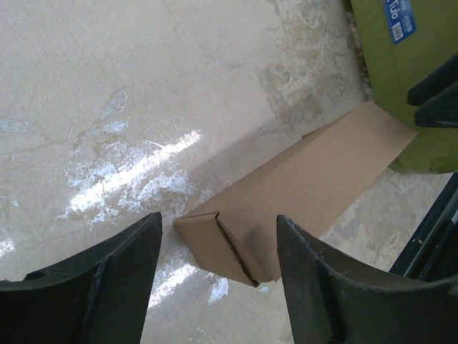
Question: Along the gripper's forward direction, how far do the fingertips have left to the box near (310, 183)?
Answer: Close to 5 cm.

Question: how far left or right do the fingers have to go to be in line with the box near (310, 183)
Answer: Approximately 6 cm right.

